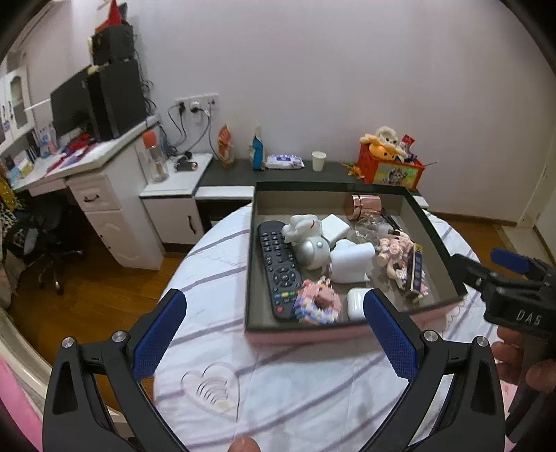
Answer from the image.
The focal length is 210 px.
<question>Could you figure out which of the dark shallow box at x=434, y=240 and pixel x=248, y=305 is farther away?</question>
<answer>The dark shallow box at x=434, y=240.</answer>
<question>hey which is further back, the black remote at x=278, y=264 or the white striped bedspread at x=278, y=382</question>
<answer>The black remote.</answer>
<question>Who's closer to the camera, pixel x=318, y=175 or pixel x=448, y=216?</question>
<answer>Pixel x=318, y=175.</answer>
<question>How far does the camera sit from pixel x=391, y=395? No need to be exact.</question>
<answer>16 cm.</answer>
<question>Roughly how far is the dark shallow box at x=434, y=240 from the white striped bedspread at x=278, y=382 in the actual scene? No need to be exact.</question>
<answer>29 cm.</answer>
<question>which of pixel x=137, y=258 and pixel x=325, y=338 does the camera see from farther away</question>
<answer>Pixel x=137, y=258.</answer>
<question>In this picture, how far from the camera is pixel x=199, y=397? No need to be exact.</question>
<answer>16 cm.</answer>
